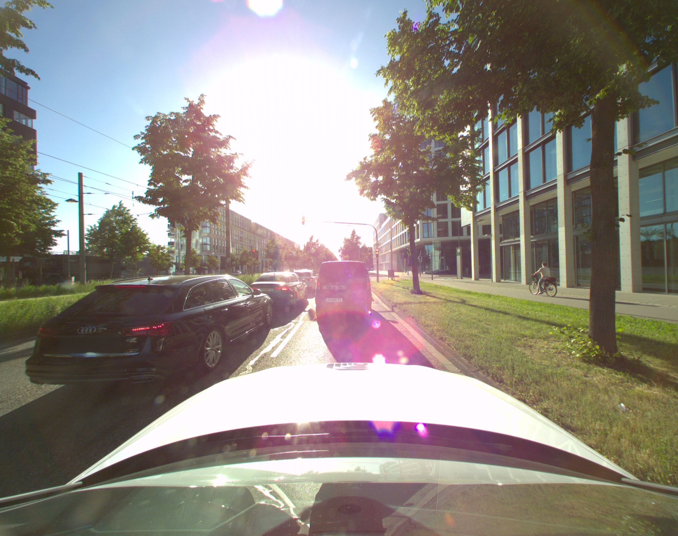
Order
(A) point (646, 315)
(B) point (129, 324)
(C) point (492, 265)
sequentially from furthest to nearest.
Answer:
1. (C) point (492, 265)
2. (A) point (646, 315)
3. (B) point (129, 324)

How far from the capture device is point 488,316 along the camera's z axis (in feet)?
23.0

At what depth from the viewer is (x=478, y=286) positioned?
20272mm

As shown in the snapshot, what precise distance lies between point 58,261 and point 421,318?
139 feet

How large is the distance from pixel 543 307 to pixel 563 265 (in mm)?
11161

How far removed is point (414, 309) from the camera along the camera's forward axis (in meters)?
8.22

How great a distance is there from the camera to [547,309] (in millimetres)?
8387

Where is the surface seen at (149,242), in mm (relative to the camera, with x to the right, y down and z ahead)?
(-18768, -2253, 24476)

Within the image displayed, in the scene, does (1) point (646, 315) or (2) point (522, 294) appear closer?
(1) point (646, 315)

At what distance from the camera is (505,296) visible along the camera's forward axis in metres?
13.2

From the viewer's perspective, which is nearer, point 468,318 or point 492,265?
point 468,318

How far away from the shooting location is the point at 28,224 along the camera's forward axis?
1469 centimetres

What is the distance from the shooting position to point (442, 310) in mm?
8011

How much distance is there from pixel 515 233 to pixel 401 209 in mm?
17833

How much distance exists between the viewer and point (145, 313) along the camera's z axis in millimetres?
3120

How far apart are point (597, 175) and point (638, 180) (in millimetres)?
14767

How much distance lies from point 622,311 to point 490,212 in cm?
1940

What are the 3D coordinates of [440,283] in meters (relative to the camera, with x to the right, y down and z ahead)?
(9.69, 1.64, 25.50)

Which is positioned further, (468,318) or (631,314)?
(631,314)

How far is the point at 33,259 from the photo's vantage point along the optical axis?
28.0 m

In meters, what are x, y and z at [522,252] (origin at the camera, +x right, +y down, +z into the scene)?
(14.66, -1.09, 20.77)

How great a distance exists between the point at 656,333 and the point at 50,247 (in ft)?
143

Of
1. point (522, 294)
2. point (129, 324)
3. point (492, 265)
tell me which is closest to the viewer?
point (129, 324)
